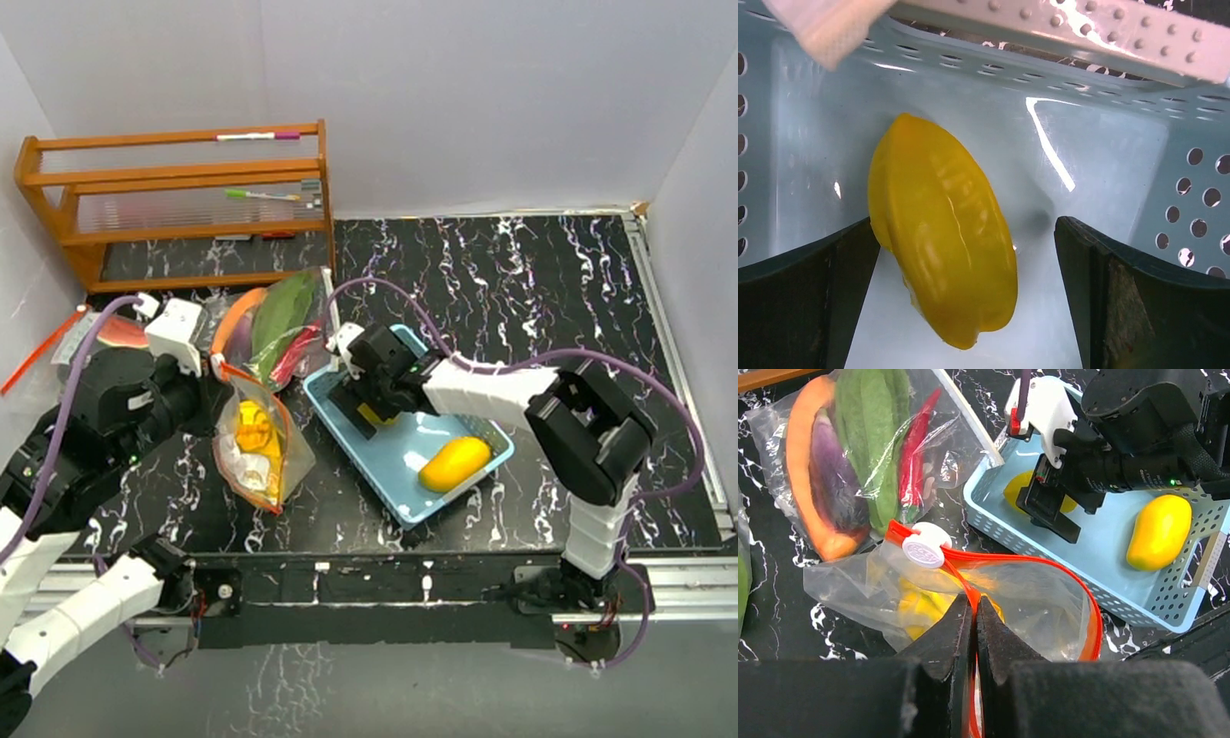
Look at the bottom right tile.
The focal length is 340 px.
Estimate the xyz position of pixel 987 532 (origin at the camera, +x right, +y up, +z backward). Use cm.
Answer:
(0.4, 2.6, -43.0)

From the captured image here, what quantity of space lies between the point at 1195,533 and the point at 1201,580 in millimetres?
89

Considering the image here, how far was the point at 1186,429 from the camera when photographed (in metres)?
0.235

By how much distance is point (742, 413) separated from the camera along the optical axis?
436mm

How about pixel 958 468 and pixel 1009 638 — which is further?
pixel 958 468

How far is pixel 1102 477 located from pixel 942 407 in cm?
22.2

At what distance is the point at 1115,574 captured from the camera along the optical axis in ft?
1.507

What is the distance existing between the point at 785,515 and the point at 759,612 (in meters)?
0.121

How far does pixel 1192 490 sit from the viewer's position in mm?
454

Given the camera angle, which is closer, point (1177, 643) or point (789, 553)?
point (789, 553)

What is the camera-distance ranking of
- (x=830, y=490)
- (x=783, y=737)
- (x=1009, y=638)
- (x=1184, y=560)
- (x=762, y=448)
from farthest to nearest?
1. (x=1184, y=560)
2. (x=762, y=448)
3. (x=830, y=490)
4. (x=1009, y=638)
5. (x=783, y=737)

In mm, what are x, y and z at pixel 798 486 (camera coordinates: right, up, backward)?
(-218, 78, -387)

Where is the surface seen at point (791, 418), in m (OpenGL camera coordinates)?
(-0.238, 0.167, -0.408)

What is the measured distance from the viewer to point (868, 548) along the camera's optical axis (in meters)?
0.408

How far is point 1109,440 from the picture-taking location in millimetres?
268

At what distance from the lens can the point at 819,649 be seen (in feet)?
1.260

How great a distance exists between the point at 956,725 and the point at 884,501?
35.9 cm

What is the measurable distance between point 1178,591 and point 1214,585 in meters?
0.118

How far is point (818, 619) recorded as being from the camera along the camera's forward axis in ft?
1.284

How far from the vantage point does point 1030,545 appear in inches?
14.69

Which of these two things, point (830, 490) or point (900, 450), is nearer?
point (830, 490)

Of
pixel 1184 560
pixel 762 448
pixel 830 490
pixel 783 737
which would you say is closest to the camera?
pixel 783 737

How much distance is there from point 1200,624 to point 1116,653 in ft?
0.448
